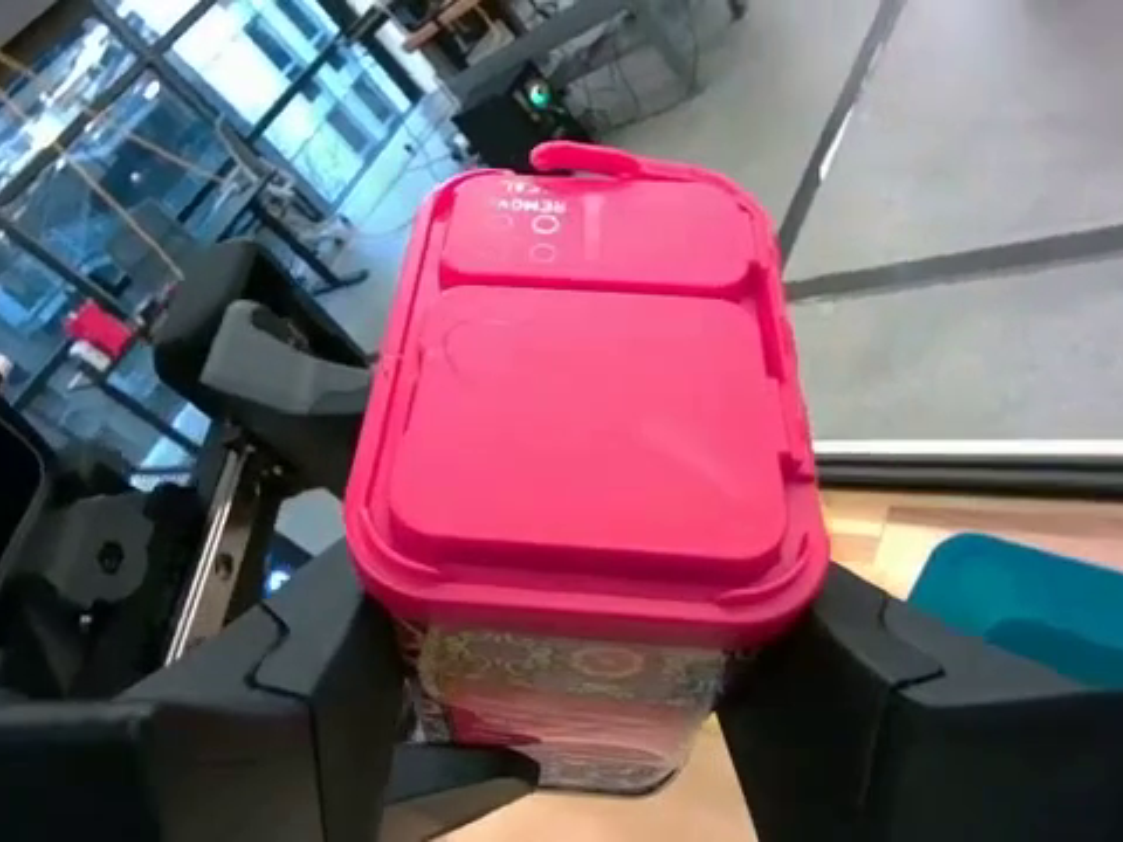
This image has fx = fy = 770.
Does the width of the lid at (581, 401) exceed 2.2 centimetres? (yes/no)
yes

